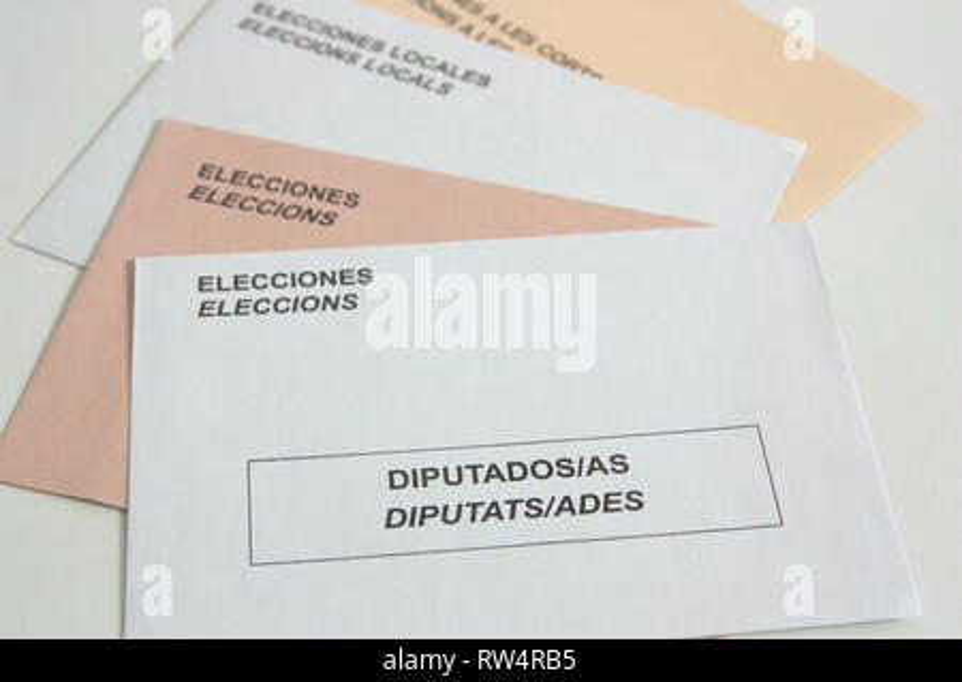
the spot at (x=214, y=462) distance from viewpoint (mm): 292
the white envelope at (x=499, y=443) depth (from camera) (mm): 295
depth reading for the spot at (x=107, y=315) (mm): 310
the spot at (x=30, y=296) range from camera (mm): 319
